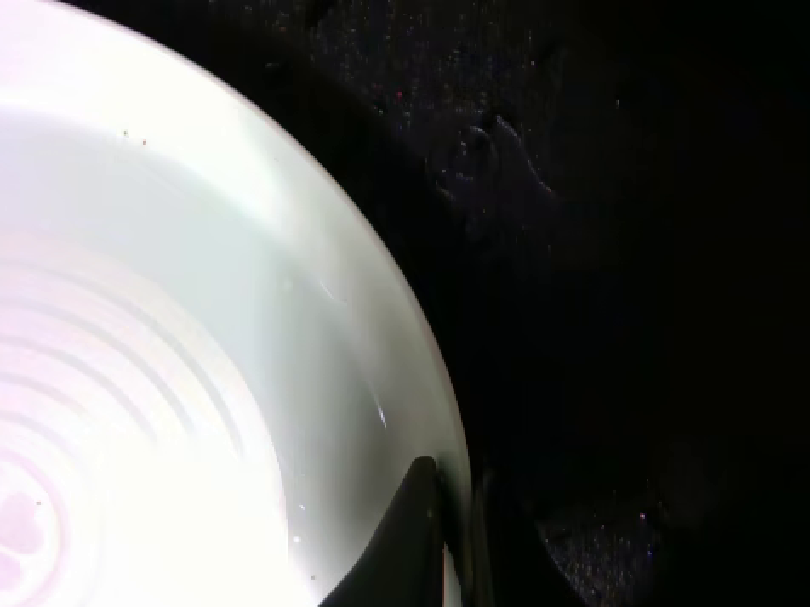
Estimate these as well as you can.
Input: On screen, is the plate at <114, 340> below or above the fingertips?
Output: Above
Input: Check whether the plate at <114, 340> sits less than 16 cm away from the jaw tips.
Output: Yes
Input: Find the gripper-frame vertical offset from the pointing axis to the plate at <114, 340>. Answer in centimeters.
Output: 2.2 cm up
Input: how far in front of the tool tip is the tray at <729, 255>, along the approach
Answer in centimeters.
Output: 2.8 cm
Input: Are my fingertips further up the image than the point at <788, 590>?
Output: Yes
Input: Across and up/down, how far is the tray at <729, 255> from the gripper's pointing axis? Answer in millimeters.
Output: 53 mm to the right, 36 mm up
